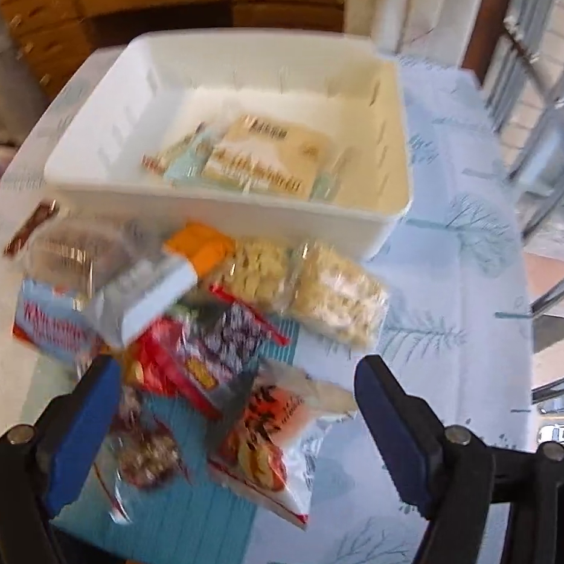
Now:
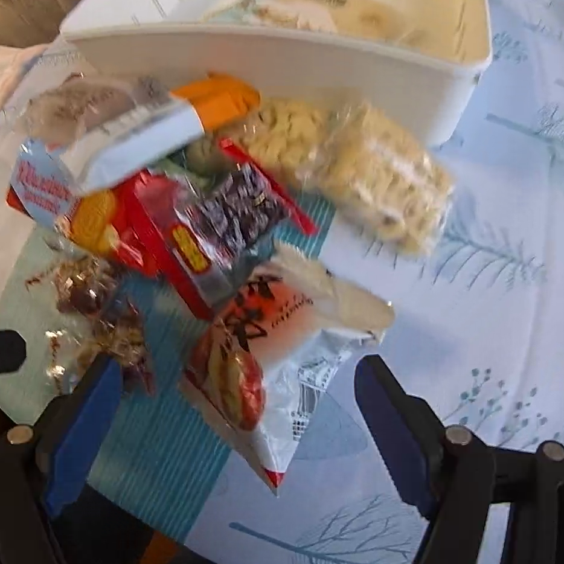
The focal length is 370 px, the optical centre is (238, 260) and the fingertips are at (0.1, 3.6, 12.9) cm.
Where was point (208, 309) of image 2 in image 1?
[218, 413]
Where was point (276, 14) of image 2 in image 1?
[232, 156]
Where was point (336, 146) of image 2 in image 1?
[299, 281]
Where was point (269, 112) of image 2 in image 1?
[241, 254]
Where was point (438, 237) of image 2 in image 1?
[379, 332]
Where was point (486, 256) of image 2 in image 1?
[416, 336]
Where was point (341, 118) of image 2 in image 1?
[299, 256]
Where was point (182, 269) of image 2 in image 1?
[196, 389]
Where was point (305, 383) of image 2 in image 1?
[306, 452]
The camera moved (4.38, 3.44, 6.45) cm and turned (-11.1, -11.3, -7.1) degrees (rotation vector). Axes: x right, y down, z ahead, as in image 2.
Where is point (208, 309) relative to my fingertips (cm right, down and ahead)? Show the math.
Match in image 1: (218, 413)
Lens distortion: small
Corrected for the turn = (218, 413) rotated by (11.1, 11.3, 7.1) degrees = (277, 336)
Disparity in x = 277 − 208 = 69 px
Pixels from centre = 277 − 238 = 39 px
Depth = (focal length × move right − pixels from centre × move ahead) / disparity = (370 × 4.38 − 39 × 6.45) / 69 = (1620.6 − 251.55) / 69 = 1369.05 / 69 = 19.8 cm
Right of the camera = (x − centre x) × depth / focal length = (208 − 238) × 19.8 / 370 = -1.6 cm
Down from the camera = (y − centre y) × depth / focal length = (309 − 260) × 19.8 / 370 = 2.6 cm
From the fingertips = (right, down, depth) − fingertips = (-1.6, 2.6, 19.8) − (0.1, 3.6, 12.9) = (-1.7, -1.0, 6.9) cm
Would the fingertips close on that exact spot? no
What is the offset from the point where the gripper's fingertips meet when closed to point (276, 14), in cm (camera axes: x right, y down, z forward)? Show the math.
Match in image 1: (232, 156)
Lens distortion: too large to triangulate
Depth ≈ 24.3 cm
Right of the camera ≈ 3.0 cm
Down from the camera ≈ -19.4 cm
From the fingertips = (right, down, depth) − fingertips = (3.0, -19.4, 24.3) − (0.1, 3.6, 12.9) = (2.9, -23.0, 11.4) cm
Would the fingertips close on that exact spot? no
